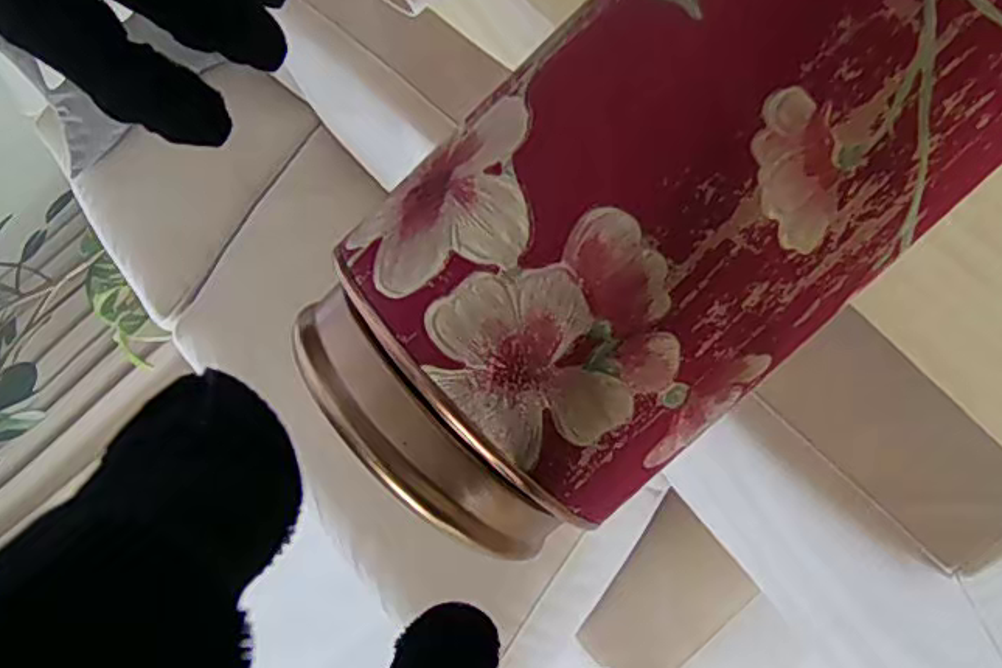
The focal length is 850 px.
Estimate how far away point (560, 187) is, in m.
0.181
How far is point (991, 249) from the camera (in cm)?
29.5
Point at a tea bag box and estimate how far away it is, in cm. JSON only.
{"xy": [704, 174], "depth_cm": 17.8}
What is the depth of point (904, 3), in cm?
17.4
